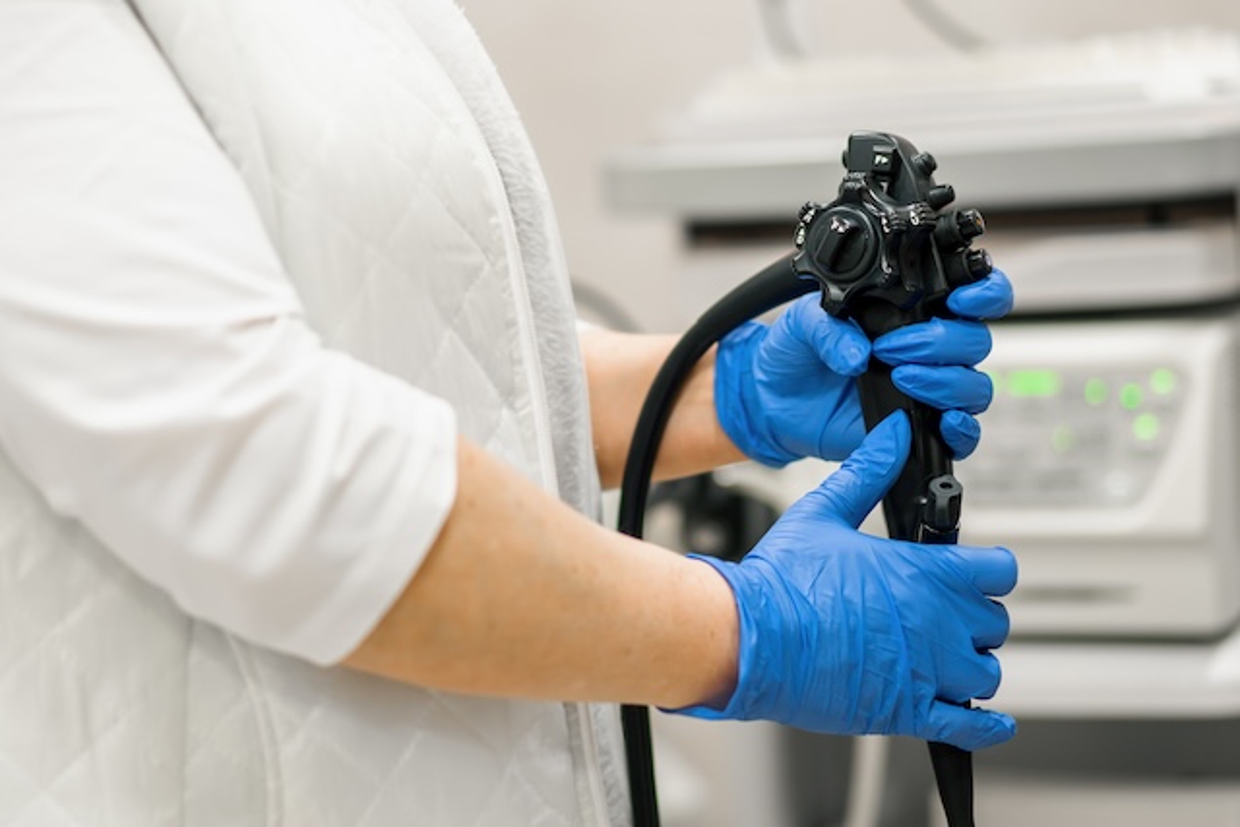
How wide should I open the fingers to get around the endoscope control head? In inches, please. Just the number.
3.5
check: width of the blue nitrile glove at 867,618 < 6 inches? Yes or no?
yes
How far from the blue nitrile glove at 867,618 is the endoscope control head at 888,237? In inches, please. Just the number.
7.0
